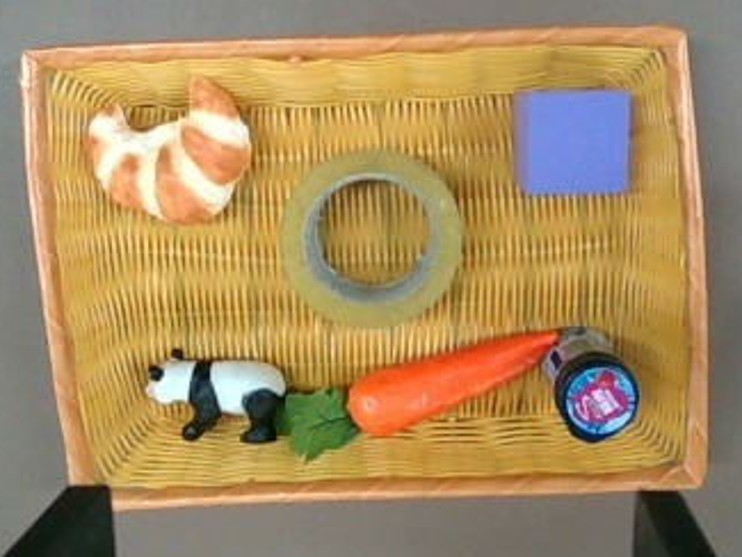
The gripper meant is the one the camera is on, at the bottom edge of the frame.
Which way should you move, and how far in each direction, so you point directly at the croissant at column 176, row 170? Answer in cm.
left by 14.4 cm; up by 5.2 cm

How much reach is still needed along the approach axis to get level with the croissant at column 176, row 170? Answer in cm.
roughly 37.9 cm

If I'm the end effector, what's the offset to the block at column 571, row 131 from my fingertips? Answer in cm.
right by 9.3 cm; up by 7.6 cm; forward by 36.6 cm

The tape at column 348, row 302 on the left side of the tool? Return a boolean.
true

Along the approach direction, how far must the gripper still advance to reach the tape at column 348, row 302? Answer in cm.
roughly 38.3 cm

